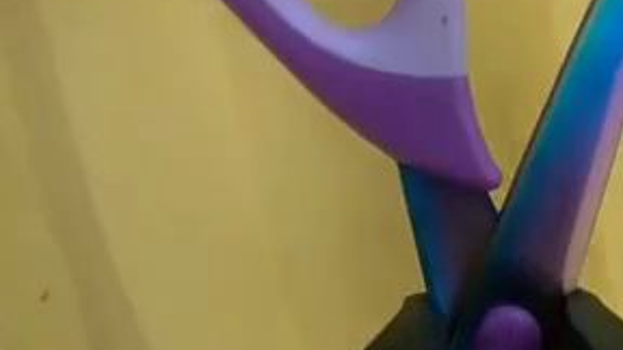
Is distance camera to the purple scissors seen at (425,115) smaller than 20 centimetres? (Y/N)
Y
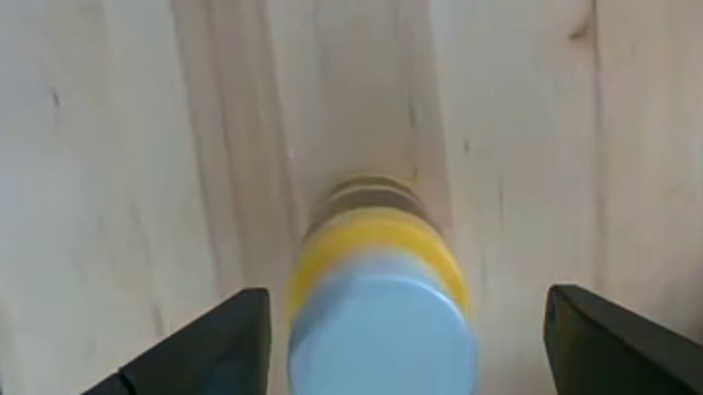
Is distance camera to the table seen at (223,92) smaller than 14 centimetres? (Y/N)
N
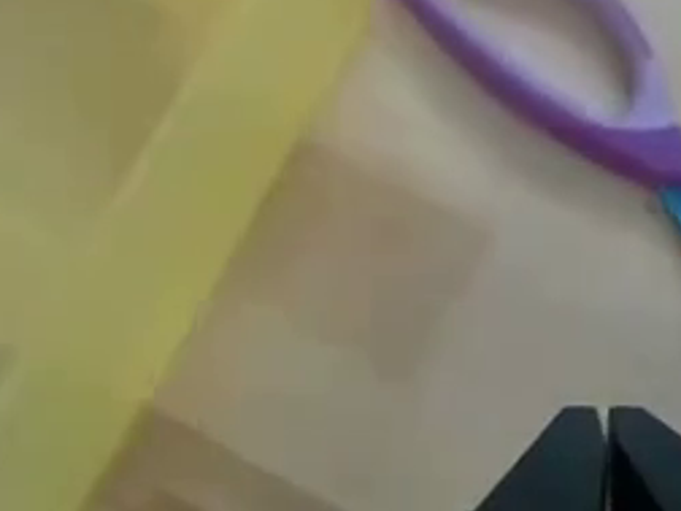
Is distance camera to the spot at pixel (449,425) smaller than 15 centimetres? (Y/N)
N
